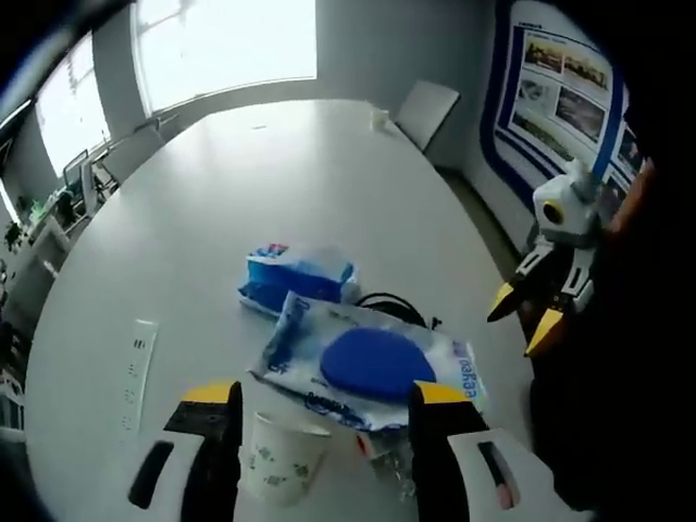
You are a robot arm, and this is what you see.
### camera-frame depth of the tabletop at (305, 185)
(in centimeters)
48.5 cm

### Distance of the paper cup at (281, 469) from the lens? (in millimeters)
145 mm

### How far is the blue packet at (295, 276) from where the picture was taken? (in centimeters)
29.8 cm

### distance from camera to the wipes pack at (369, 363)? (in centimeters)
20.2 cm

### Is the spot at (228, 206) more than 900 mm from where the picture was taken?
no

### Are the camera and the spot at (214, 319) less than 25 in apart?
yes

